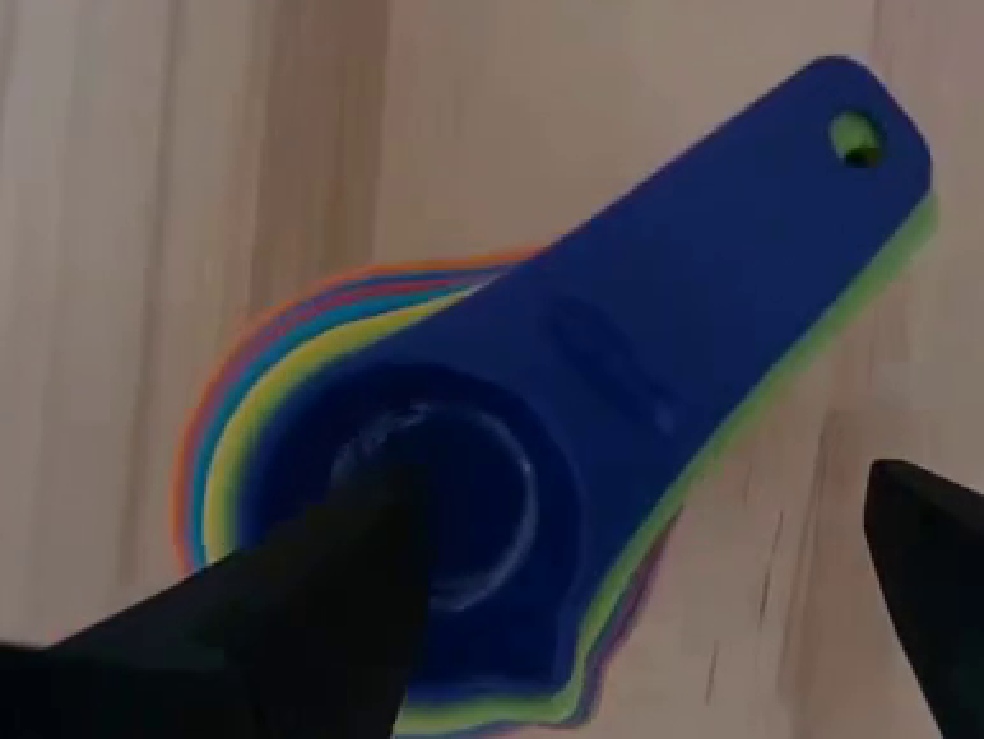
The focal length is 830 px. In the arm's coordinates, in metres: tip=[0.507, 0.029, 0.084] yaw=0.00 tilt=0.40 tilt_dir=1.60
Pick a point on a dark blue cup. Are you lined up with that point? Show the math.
Dark blue cup: pixel (643, 327)
Where the gripper would land: (666, 491)
Offset right in the picture: about -0.003 m
Offset up in the picture: about 0.024 m
Picture right, in the arm's axes = (cos(yaw), sin(yaw)) = (cos(0.00), sin(0.00)) = (1.000, 0.000)
Picture up, in the arm's axes = (-sin(yaw), cos(yaw)) = (0.000, 1.000)
Move = offset right * picture right + offset up * picture up = -0.003 * (1.000, 0.000) + 0.024 * (0.000, 1.000) = (-0.003, 0.024) m
New position = tip + move = (0.507, 0.029) + (-0.003, 0.024) = (0.504, 0.053) m
Length of the move = sqrt((-0.003)^2 + 0.024^2) = 0.024 m
Lined up (within 0.02 m)? 0.024 >= 0.02, so no
